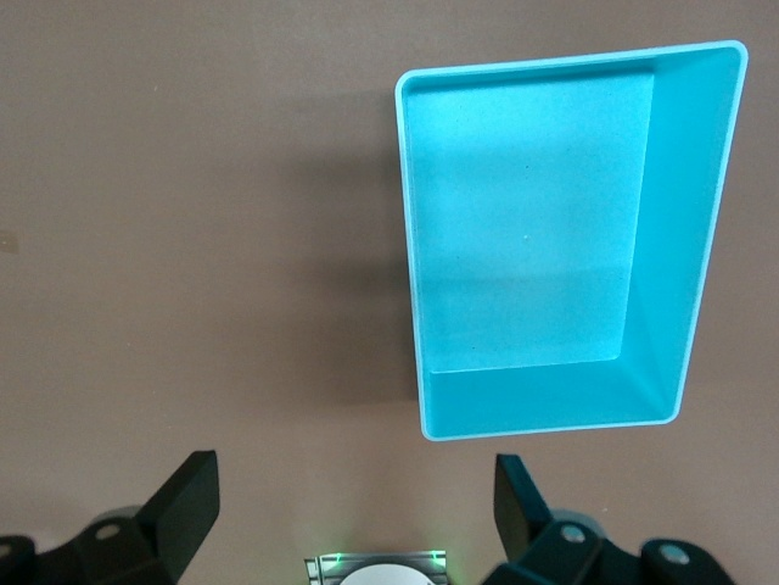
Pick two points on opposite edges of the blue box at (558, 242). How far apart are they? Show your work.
True size ≈ 25.6 cm
Edge pixels: (409, 254), (714, 230)
Apparent size = √((714 - 409)² + (254 - 230)²) = 306 px
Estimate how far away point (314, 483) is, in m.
0.596
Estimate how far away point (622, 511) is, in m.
0.621
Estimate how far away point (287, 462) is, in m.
0.583
